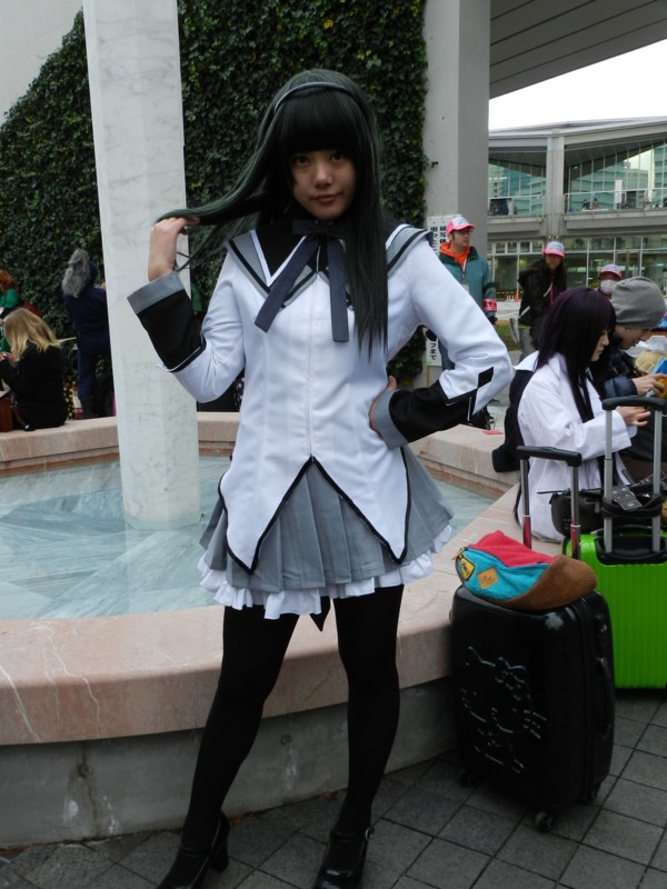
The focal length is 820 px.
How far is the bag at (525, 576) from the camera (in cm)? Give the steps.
Opposite edges: (459, 550), (585, 596)
True span ≈ 32.3 cm
Span in pixels = √((585 − 459)² + (596 − 550)²) = 134 px
Distance from the camera = focal length × true span ÷ span in pixels = 820 × 32.3 ÷ 134 = 197.7 cm
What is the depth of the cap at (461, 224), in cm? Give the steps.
Opposite edges: (445, 231), (473, 224)
True span ≈ 22.2 cm
Span in pixels = √((473 − 445)² + (231 − 224)²) = 29 px
Distance from the camera = focal length × true span ÷ span in pixels = 820 × 22.2 ÷ 29 = 627.7 cm
